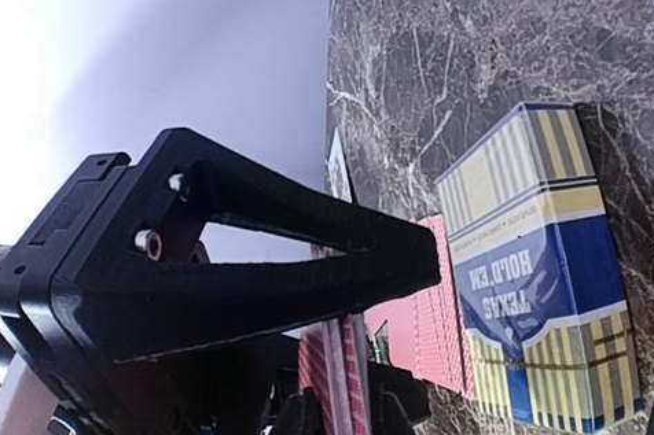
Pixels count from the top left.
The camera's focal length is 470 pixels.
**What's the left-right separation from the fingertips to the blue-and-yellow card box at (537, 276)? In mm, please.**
Right: 52 millimeters

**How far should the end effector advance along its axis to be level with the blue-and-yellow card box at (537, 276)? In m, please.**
0.032 meters

